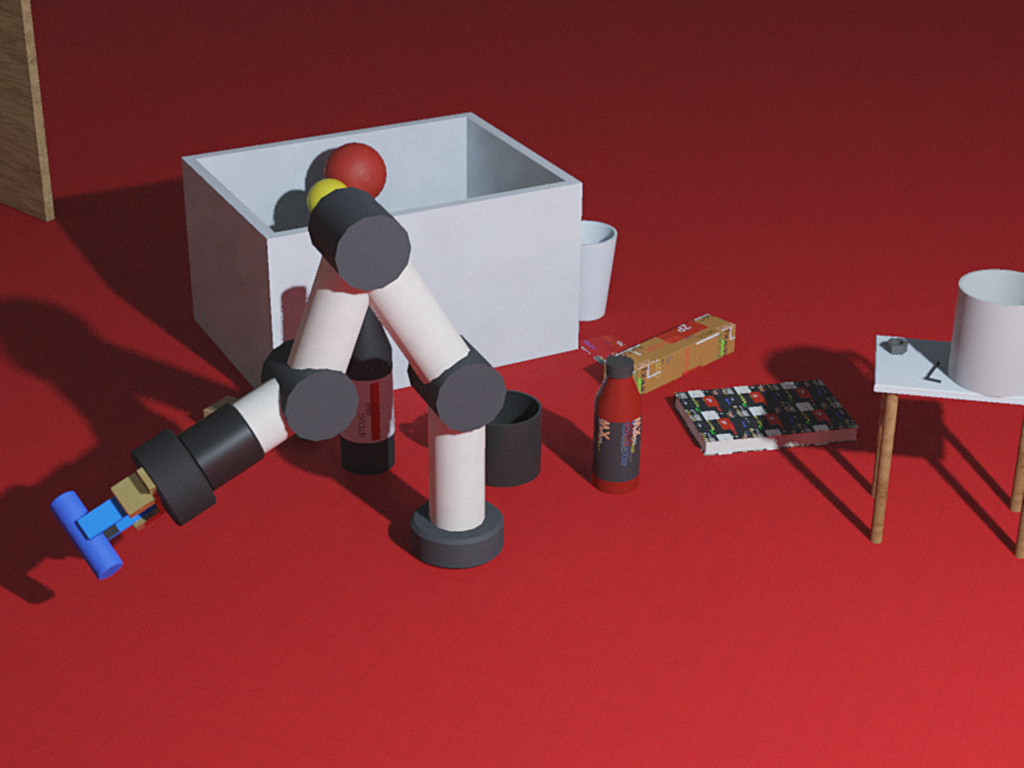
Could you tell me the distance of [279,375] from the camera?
171.2 cm

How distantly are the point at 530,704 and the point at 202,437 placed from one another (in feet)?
1.276

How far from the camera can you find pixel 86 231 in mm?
2612

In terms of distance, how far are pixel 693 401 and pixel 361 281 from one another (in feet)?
1.958

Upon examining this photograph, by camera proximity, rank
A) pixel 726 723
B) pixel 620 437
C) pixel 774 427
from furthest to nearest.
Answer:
1. pixel 774 427
2. pixel 620 437
3. pixel 726 723

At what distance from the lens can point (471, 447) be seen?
177.5 cm

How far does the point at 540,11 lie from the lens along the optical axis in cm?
369.9

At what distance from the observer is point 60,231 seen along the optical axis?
8.568ft

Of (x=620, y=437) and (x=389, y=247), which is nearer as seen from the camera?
(x=389, y=247)

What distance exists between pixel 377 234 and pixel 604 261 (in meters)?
0.731

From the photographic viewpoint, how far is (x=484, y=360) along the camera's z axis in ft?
5.711

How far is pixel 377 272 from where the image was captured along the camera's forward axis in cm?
163.7

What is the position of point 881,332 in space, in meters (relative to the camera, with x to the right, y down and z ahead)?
(0.473, -0.066, 2.323)

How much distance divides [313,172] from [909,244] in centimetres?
86.7

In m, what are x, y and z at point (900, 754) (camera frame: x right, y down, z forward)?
(0.333, 0.318, 1.556)

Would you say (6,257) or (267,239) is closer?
(267,239)

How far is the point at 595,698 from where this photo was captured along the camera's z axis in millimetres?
1624
